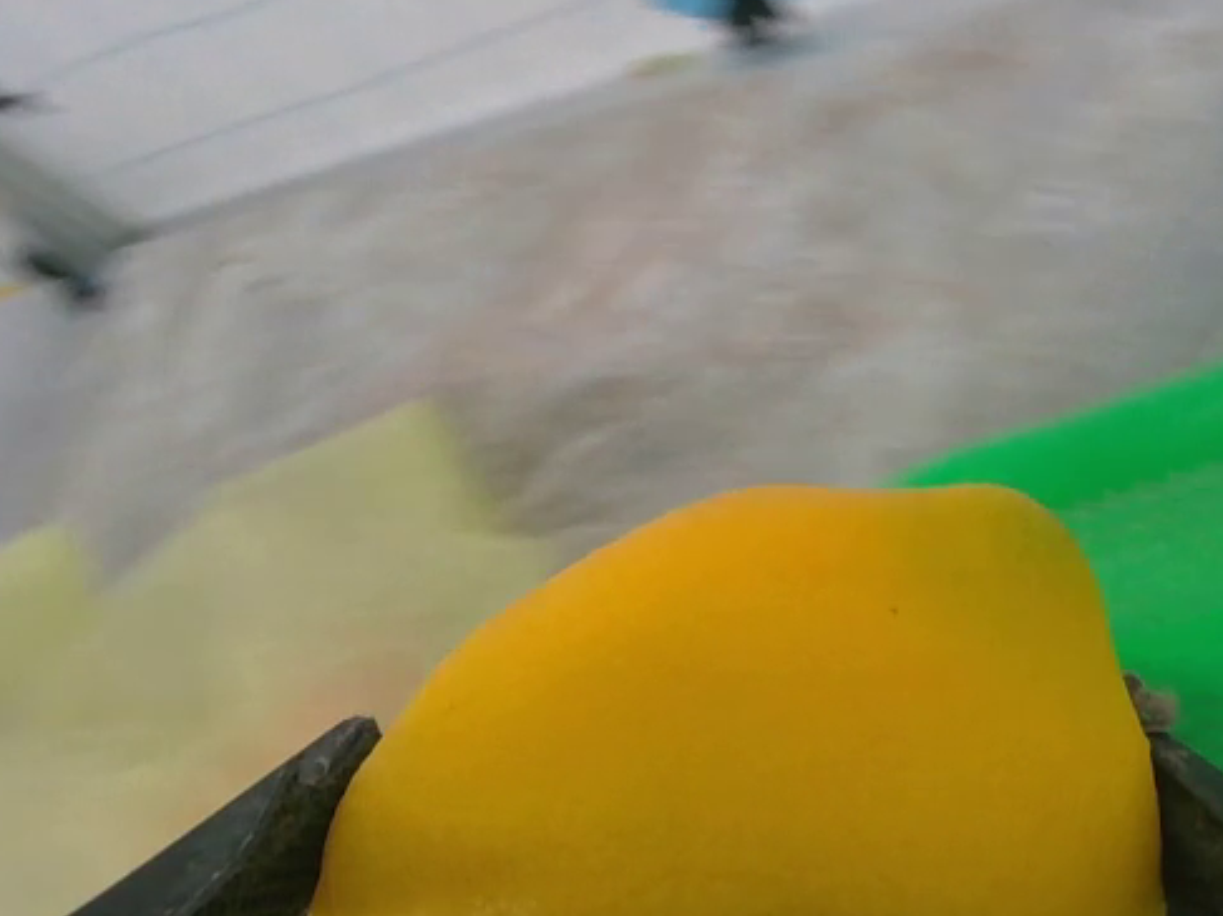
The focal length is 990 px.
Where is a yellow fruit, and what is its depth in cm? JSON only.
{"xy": [804, 753], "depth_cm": 7.4}
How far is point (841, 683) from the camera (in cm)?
7.7
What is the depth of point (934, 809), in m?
0.072
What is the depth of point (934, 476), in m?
0.240
